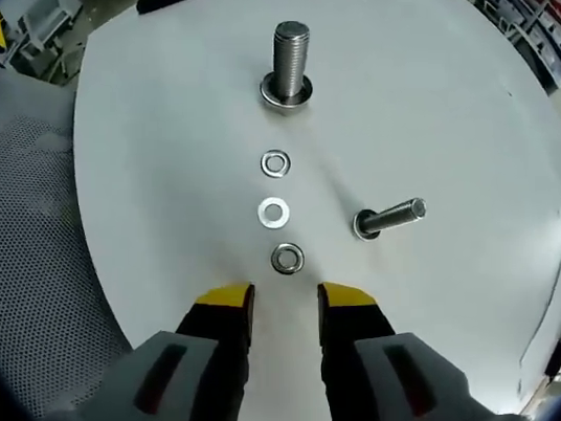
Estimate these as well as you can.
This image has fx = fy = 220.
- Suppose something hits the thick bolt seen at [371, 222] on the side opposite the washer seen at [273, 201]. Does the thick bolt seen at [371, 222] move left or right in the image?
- Left
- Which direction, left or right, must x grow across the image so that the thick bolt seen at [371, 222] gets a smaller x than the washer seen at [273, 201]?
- Left
